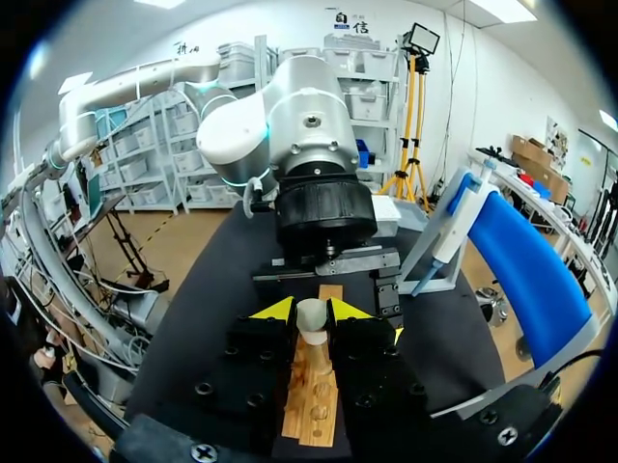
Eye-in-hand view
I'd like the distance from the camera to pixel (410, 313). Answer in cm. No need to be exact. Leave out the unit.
34
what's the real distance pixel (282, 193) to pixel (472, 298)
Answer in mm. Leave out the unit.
472
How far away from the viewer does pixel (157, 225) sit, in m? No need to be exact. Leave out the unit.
2.03
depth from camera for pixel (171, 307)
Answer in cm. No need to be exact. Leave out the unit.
35
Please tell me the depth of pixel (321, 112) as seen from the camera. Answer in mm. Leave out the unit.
178
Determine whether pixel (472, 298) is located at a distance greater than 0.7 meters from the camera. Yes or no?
no
